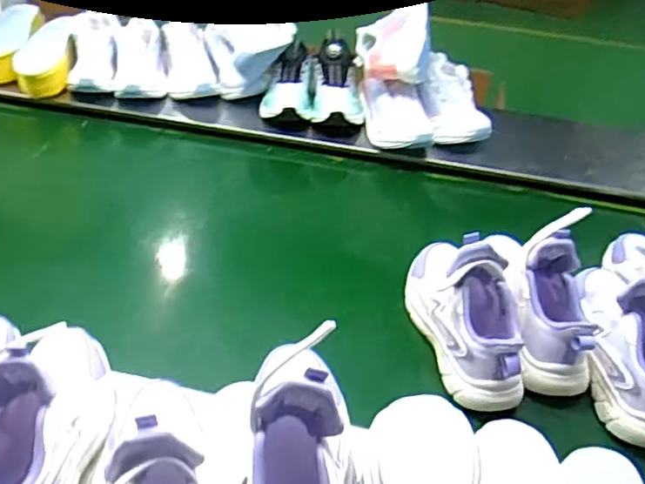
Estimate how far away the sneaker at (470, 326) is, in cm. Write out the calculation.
Edges: (444, 241), (479, 412)
True size across the view ≈ 20.7 cm
Size in the image = √((479 - 444)² + (412 - 241)²) = 175 px
Focal length ≈ 610 px
Depth = focal length × true size / size in the image = 610 × 20.7 / 175 = 72.2 cm
